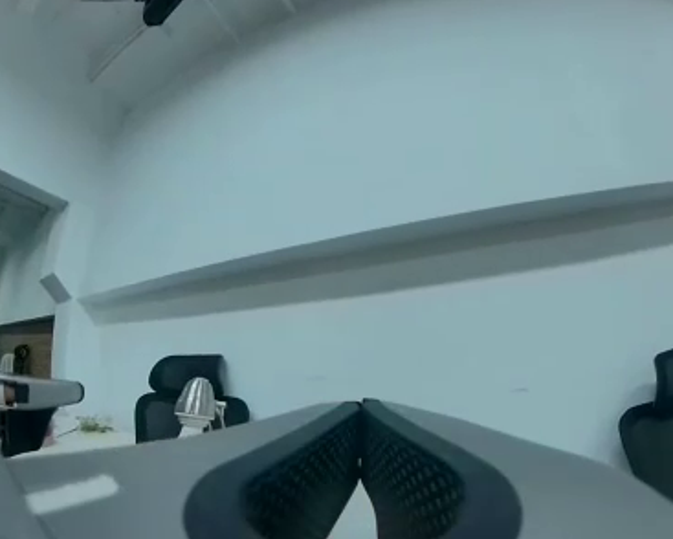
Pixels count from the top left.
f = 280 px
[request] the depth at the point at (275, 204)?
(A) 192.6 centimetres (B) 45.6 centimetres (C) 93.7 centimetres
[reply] C
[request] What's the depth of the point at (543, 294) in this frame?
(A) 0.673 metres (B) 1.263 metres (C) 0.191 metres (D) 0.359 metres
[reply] A
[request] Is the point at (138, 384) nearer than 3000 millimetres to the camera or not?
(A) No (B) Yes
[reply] B
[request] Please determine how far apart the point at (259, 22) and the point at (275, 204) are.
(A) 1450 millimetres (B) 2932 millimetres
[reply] A
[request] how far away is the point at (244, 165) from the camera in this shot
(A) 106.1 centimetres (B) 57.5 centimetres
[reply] A
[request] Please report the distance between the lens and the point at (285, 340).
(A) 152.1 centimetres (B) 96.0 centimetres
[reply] B
